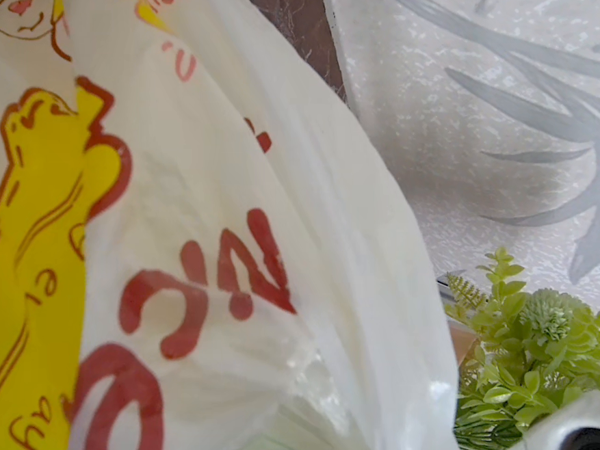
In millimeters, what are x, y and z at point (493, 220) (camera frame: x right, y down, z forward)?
(242, -6, 648)

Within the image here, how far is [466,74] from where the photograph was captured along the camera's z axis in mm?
473

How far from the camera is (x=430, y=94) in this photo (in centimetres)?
51.2

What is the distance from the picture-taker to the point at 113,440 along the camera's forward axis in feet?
0.210

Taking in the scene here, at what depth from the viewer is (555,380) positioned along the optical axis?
391 millimetres

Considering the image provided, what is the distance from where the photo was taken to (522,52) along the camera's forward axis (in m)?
0.428

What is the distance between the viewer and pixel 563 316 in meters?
0.420

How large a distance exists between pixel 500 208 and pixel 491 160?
0.281ft

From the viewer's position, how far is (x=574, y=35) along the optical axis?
39.7 centimetres

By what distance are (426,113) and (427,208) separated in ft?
0.604

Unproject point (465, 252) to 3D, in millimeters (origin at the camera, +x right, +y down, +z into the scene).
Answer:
(239, 38, 745)

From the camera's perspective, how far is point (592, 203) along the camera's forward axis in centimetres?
54.2

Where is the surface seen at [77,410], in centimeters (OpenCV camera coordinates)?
(-3.3, 2.6, 6.4)

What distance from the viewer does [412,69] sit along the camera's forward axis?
0.495 metres
